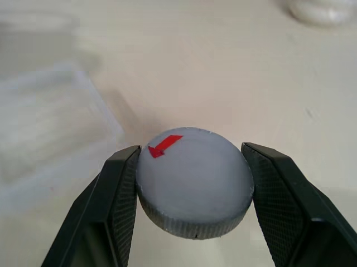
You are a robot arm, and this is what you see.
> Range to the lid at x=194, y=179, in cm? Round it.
Looks like 8 cm.
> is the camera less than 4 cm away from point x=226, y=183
No
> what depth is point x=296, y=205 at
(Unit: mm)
Estimated at 61 mm.
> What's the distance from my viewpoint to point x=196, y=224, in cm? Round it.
Close to 7 cm.
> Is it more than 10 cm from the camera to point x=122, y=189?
No
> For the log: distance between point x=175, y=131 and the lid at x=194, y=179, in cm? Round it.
Somewhere around 3 cm.
